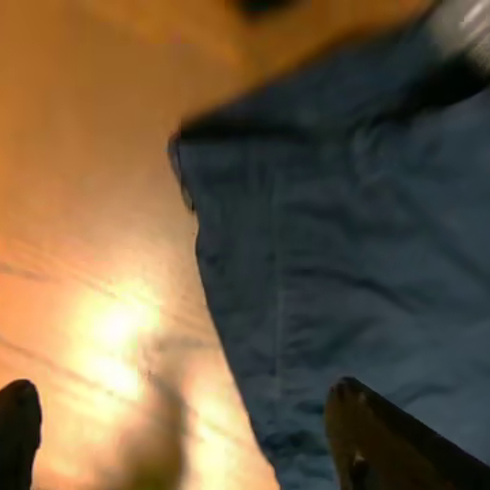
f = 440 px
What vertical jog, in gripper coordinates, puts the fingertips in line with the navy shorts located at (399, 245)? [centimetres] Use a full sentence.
The up/down move of the end effector in its own frame that lines it up with the navy shorts located at (399, 245) is 6.1 centimeters down.
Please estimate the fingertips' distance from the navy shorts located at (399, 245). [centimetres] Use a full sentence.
Measured from the fingertips, the navy shorts located at (399, 245) are 25.8 centimeters away.
